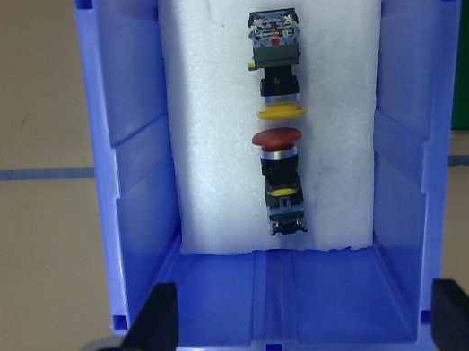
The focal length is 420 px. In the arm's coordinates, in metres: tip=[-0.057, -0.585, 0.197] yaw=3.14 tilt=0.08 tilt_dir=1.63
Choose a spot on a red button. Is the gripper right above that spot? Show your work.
Red button: pixel (281, 182)
Where the gripper would land: (285, 179)
Error right in the picture ≈ -0.004 m
Error up in the picture ≈ -0.002 m
Picture right, in the arm's axes = (cos(yaw), sin(yaw)) = (cos(3.14), sin(3.14)) = (-1.000, 0.002)
Picture up, in the arm's axes = (-sin(yaw), cos(yaw)) = (-0.002, -1.000)
Move = error right × picture right + error up × picture up = -0.004 × (-1.000, 0.002) + (-0.002) × (-0.002, -1.000) = (0.004, 0.002) m
Target = tip + move = (-0.057, -0.585) + (0.004, 0.002) = (-0.053, -0.583) m
Distance to move = √(0.004² + 0.002²) = 0.004 m
Lined up (within 0.02 m)? 0.004 < 0.02, so yes
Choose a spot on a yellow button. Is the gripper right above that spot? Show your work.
Yellow button: pixel (275, 69)
Where the gripper would land: (285, 179)
Error right in the picture ≈ -0.006 m
Error up in the picture ≈ 0.082 m
Picture right, in the arm's axes = (cos(yaw), sin(yaw)) = (cos(3.14), sin(3.14)) = (-1.000, 0.002)
Picture up, in the arm's axes = (-sin(yaw), cos(yaw)) = (-0.002, -1.000)
Move = error right × picture right + error up × picture up = -0.006 × (-1.000, 0.002) + 0.082 × (-0.002, -1.000) = (0.006, -0.082) m
Target = tip + move = (-0.057, -0.585) + (0.006, -0.082) = (-0.051, -0.667) m
Distance to move = √(0.006² + (-0.082)²) = 0.082 m
Lined up (within 0.02 m)? 0.082 ≥ 0.02, so no
